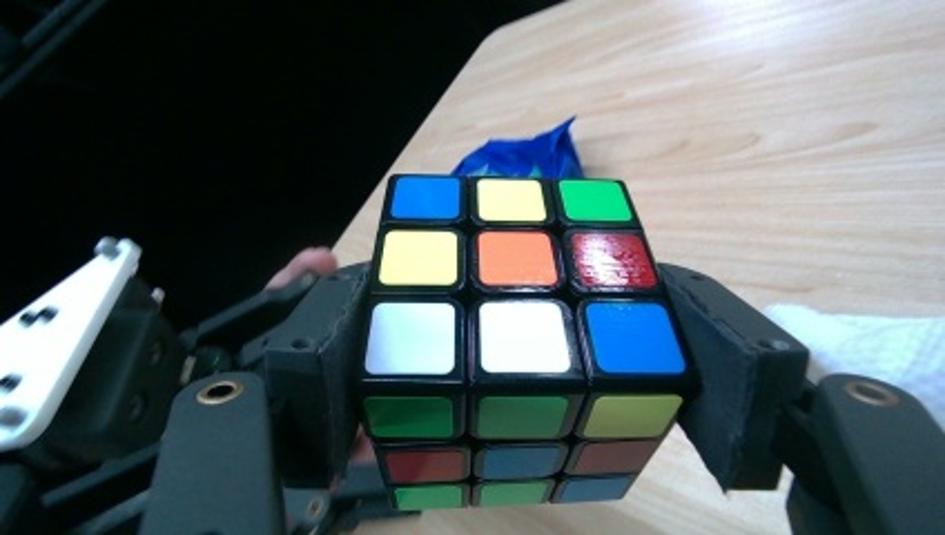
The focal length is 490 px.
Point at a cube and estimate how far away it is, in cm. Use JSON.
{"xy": [518, 277], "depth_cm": 9.3}
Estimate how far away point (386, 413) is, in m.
0.081
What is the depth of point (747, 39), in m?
0.322
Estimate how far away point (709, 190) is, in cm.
26.9
